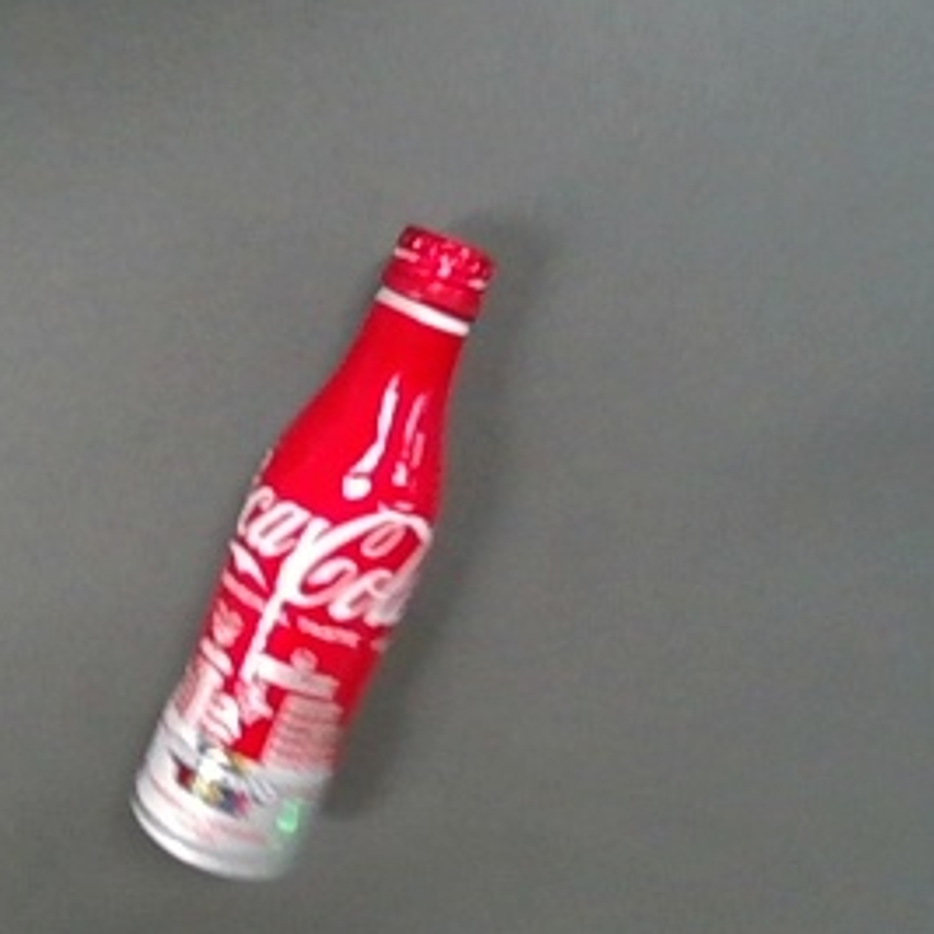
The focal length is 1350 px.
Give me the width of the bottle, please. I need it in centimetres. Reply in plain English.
Looks like 4.9 cm.

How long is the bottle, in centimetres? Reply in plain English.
My estimate is 18.4 cm.

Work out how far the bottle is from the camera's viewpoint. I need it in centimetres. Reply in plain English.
Maybe 34.9 cm.

